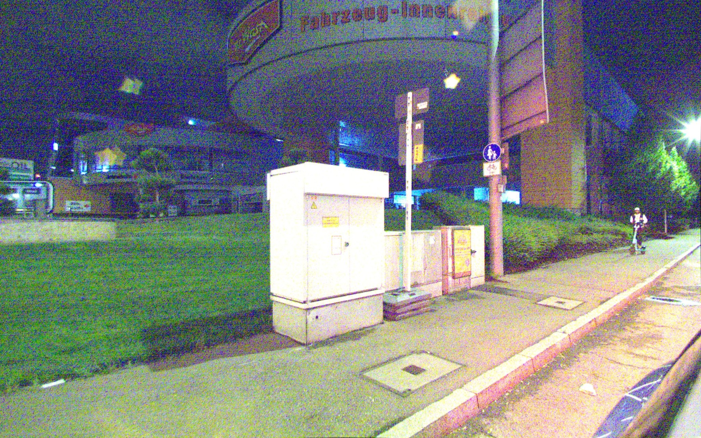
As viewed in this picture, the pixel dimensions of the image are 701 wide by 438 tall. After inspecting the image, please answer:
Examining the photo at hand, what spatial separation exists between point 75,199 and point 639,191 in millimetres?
67735

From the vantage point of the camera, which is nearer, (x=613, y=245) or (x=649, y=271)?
(x=649, y=271)

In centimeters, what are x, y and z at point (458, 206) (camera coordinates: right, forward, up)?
(402, 1302, 30)

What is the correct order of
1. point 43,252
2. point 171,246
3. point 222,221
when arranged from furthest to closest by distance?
point 222,221 → point 171,246 → point 43,252

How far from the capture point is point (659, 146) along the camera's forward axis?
28294 mm

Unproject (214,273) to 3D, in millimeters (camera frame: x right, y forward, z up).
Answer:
(-2171, 5978, -939)

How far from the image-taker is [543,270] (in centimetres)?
900

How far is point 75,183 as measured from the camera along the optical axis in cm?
5237

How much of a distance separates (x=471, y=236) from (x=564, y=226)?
9.98m

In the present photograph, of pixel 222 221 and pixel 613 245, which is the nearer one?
pixel 222 221

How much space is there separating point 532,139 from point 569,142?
2.38 meters

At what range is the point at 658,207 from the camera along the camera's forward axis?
2991 cm

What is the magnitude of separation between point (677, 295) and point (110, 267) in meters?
9.96

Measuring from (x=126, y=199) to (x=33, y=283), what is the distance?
6201 cm

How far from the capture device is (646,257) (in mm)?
12288

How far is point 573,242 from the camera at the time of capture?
15.0 metres

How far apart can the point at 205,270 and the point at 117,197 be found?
61.4 meters

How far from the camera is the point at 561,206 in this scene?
2433 centimetres

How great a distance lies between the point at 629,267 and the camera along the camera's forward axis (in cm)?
958

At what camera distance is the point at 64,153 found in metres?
53.0

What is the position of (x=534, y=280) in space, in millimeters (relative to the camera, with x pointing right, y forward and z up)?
(3951, 7588, -1331)

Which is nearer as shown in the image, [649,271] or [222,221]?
[649,271]

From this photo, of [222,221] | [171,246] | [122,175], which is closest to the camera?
[171,246]
